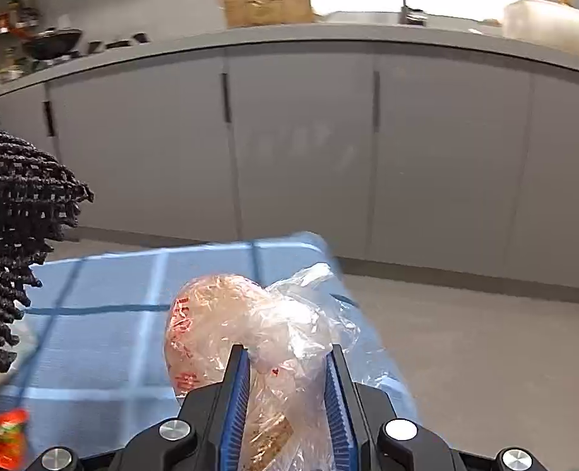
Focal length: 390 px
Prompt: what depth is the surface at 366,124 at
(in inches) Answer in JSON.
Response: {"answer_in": 40.1}

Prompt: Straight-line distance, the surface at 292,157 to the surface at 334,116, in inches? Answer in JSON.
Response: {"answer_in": 7.1}

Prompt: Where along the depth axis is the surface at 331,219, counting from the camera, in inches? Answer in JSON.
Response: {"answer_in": 46.6}

